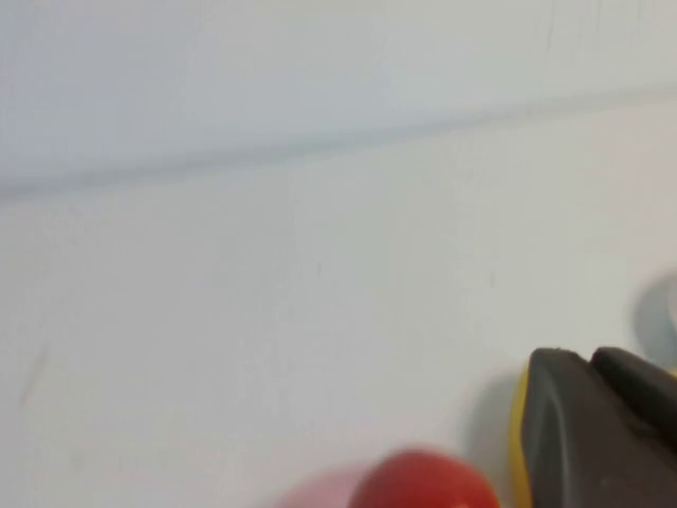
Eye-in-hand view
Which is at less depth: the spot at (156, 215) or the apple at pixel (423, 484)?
Of the spot at (156, 215) and the apple at pixel (423, 484), the camera is closer to the apple at pixel (423, 484).
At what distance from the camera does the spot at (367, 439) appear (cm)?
The range from the camera to the spot at (367, 439) is 43.0 cm.
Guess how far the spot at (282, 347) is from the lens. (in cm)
The depth of the spot at (282, 347) is 50.5 cm.
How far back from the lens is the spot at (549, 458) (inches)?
The camera sees the spot at (549, 458) at a depth of 3.8 in.
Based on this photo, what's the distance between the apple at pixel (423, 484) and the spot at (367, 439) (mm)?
The real-world distance between the apple at pixel (423, 484) and the spot at (367, 439) is approximately 129 mm.
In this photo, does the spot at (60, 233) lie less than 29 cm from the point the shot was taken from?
No
